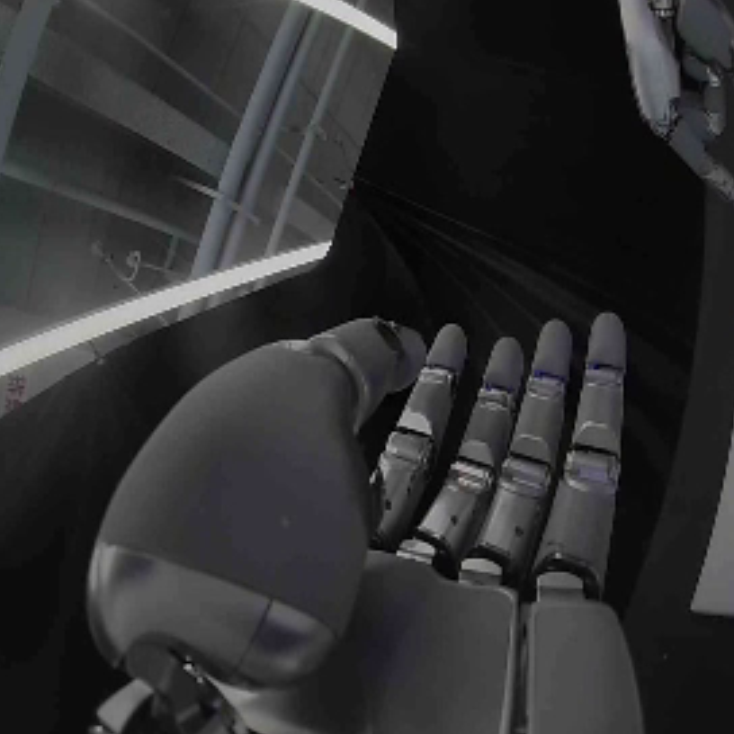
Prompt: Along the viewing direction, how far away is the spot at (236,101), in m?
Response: 2.28 metres

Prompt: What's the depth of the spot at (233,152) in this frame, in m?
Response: 2.33 metres

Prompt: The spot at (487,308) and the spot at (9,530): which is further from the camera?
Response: the spot at (487,308)

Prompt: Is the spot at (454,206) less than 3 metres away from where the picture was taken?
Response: yes

